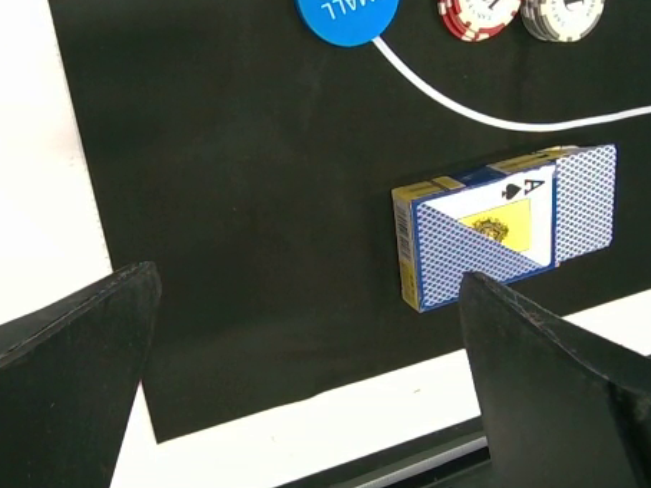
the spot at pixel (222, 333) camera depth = 291 millimeters
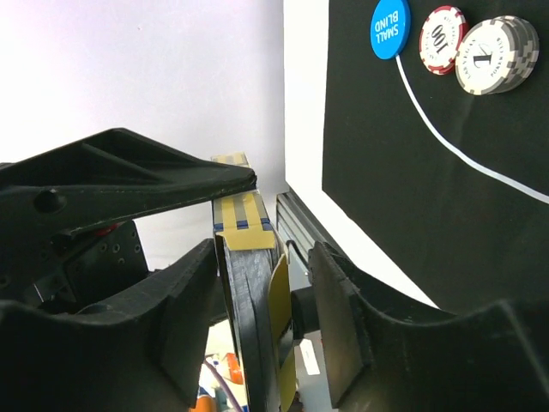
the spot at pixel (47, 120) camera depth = 542 millimeters
